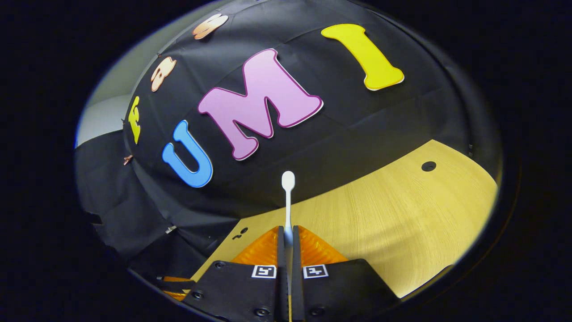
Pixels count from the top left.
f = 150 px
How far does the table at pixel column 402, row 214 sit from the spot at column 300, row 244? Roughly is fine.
12 inches
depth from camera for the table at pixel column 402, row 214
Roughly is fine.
9 inches
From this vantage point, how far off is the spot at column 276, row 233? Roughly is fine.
5 inches
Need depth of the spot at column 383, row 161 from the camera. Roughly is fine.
17 inches
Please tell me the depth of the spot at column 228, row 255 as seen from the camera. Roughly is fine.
19 inches
